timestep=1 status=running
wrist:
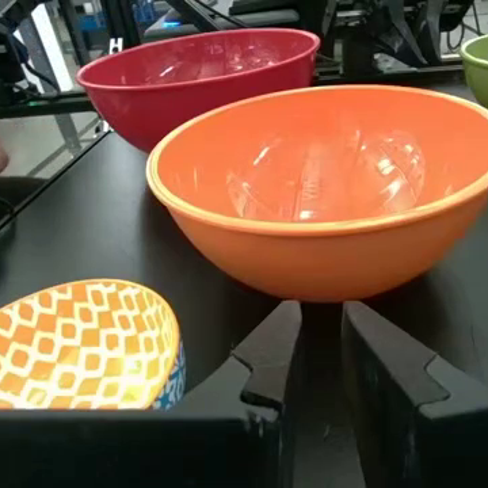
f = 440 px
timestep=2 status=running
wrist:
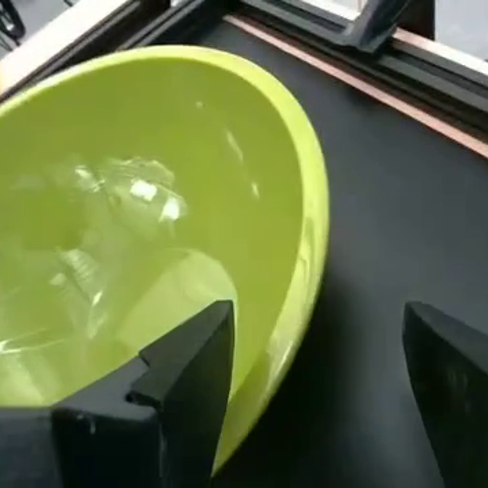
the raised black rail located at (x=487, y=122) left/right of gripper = right
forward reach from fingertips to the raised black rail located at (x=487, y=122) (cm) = 15.0
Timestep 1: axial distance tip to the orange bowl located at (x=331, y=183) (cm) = 25.8
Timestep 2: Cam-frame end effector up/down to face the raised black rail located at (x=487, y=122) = up
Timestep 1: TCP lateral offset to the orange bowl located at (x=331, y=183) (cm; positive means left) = -3.8
